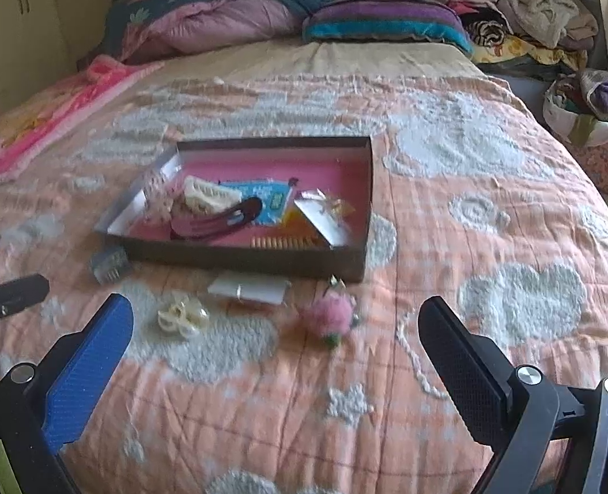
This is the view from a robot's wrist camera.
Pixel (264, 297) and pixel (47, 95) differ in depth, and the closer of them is pixel (264, 297).
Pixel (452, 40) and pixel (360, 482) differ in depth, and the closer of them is pixel (360, 482).
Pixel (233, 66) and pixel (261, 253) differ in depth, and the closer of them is pixel (261, 253).
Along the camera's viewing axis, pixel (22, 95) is 183.8 centimetres out.
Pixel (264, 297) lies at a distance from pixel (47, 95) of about 158.4 centimetres.
